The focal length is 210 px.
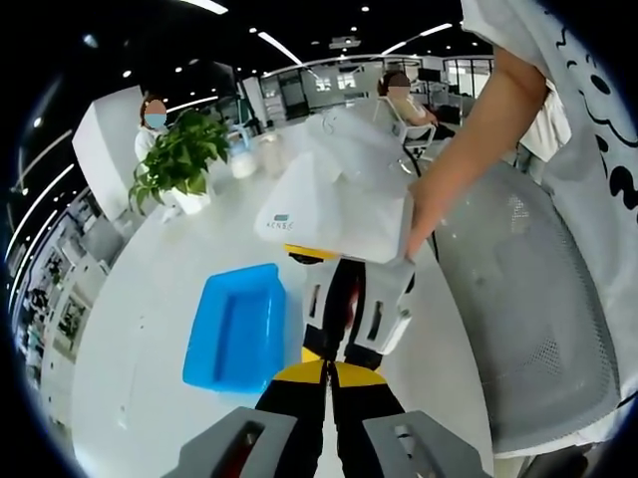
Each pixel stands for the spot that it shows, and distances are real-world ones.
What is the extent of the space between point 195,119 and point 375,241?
0.703 meters

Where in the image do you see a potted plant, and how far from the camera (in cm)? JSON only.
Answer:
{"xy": [180, 160], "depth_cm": 40.9}

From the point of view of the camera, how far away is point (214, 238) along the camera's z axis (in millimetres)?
459

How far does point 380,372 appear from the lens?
20.7cm

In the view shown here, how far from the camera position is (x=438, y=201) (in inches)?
6.13

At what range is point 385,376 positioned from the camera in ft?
0.664

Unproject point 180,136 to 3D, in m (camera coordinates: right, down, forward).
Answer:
(-0.447, -0.361, 0.430)

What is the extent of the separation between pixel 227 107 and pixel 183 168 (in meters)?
4.893

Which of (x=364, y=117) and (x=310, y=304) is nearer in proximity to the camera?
(x=364, y=117)

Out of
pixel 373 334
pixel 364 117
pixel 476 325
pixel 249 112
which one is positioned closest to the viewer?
pixel 364 117

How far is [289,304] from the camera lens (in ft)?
0.963

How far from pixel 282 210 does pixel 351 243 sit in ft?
0.113

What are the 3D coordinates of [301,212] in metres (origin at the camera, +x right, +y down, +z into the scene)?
(-0.013, -0.019, 0.087)

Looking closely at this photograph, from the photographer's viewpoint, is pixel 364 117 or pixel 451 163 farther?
pixel 451 163

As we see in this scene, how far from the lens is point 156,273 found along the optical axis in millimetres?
425

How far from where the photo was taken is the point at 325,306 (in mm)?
158

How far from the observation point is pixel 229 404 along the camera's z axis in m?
0.199

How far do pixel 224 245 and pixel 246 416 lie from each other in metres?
0.442
